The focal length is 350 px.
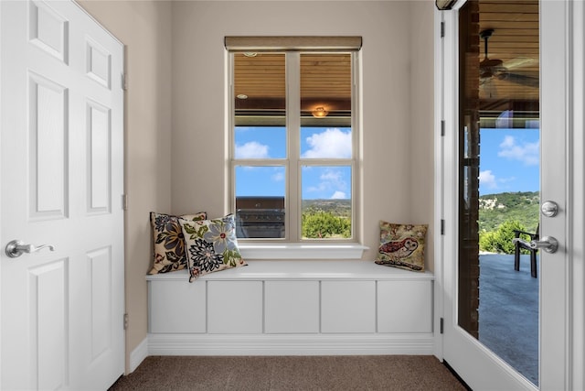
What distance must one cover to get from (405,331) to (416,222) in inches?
31.0

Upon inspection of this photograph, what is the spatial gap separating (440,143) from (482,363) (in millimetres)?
1277

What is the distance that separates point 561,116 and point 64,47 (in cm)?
204

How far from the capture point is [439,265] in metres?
2.29

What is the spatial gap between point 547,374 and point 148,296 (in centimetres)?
220

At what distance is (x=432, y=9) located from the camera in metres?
2.37

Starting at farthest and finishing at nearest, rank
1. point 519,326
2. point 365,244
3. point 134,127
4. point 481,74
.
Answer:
point 365,244
point 134,127
point 481,74
point 519,326

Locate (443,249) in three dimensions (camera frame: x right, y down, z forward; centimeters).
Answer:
(96, 34, 223)

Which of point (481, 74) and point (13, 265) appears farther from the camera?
point (481, 74)

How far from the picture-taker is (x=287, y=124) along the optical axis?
300 centimetres

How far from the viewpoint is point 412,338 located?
7.80 ft

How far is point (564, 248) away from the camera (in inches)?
48.9

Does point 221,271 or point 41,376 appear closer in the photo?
point 41,376

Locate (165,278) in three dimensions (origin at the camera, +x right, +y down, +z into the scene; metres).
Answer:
(-0.85, 0.56, 2.36)

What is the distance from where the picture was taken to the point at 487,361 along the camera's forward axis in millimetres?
1746

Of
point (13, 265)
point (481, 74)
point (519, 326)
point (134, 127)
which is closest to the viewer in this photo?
point (13, 265)

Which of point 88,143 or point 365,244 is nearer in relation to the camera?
point 88,143

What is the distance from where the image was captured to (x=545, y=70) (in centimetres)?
134

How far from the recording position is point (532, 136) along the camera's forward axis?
1.44m

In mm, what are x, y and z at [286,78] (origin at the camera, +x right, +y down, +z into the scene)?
(-51, -998, 3004)

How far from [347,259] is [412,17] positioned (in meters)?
1.97

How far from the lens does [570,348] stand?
1.21m

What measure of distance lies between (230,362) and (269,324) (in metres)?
0.33
